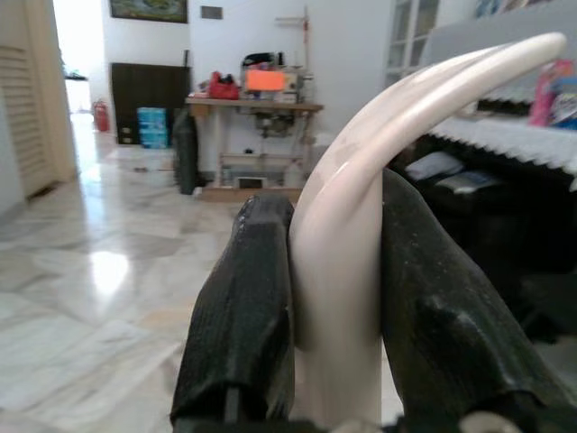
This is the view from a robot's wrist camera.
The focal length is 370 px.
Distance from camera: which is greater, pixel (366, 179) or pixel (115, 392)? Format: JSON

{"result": "pixel (115, 392)"}

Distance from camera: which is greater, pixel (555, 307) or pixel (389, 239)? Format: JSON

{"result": "pixel (555, 307)"}

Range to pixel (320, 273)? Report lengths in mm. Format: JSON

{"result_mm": 70}

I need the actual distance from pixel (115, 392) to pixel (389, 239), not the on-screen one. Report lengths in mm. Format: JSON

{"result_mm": 1151}

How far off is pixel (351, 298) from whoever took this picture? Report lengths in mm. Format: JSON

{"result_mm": 71}

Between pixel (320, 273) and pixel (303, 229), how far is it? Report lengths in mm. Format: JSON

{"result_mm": 9}

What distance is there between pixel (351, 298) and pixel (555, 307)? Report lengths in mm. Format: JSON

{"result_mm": 1062}

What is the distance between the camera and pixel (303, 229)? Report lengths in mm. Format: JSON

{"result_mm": 69}

